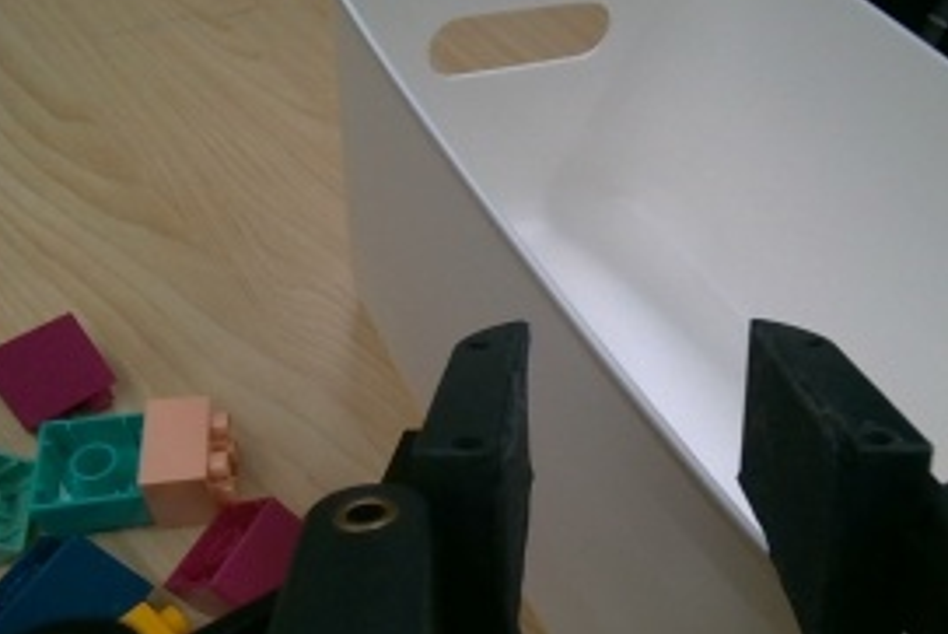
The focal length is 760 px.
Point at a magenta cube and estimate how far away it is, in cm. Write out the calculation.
Location: (50, 373)
Edge pixels: (28, 335), (65, 414)
Apparent size = √((65 - 28)² + (414 - 335)²) = 87 px
Real size ≈ 2.9 cm
Depth = focal length · real size / apparent size = 760 · 2.9 / 87 = 25.3 cm
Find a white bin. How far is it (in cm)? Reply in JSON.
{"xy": [662, 187], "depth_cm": 37.0}
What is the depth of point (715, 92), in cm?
33.0
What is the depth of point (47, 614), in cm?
20.8
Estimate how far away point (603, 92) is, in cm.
34.1
